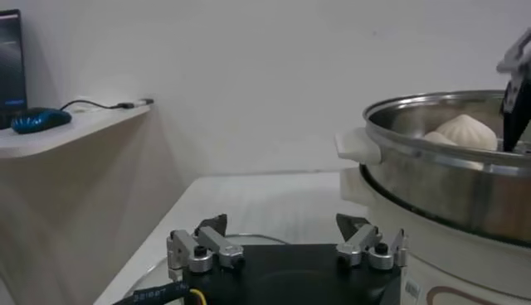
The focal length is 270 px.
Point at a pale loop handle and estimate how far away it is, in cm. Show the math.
Pixel: (357, 147)
Edge pixels: (336, 146), (378, 146)
Apparent size = 378 - 336 = 42 px
Actual size ≈ 4.7 cm
Distance = focal length · actual size / apparent size = 270 · 4.7 / 42 = 30.2 cm
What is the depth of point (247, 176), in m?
0.727
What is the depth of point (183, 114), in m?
0.701
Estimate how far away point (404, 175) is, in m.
0.262
